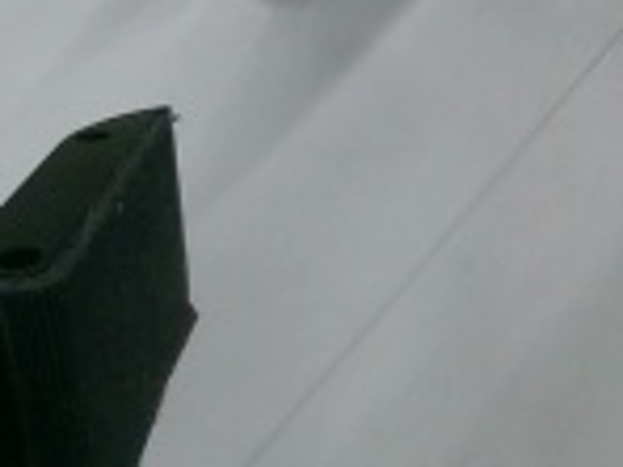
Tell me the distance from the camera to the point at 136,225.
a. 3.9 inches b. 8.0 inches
a
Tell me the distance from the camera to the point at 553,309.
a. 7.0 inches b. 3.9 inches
a
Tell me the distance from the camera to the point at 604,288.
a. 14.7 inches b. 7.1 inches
b
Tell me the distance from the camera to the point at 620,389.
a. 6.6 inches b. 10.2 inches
a
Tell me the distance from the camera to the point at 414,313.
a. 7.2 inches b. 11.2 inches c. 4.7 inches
a
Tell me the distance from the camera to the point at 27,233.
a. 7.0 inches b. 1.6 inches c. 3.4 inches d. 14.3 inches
c
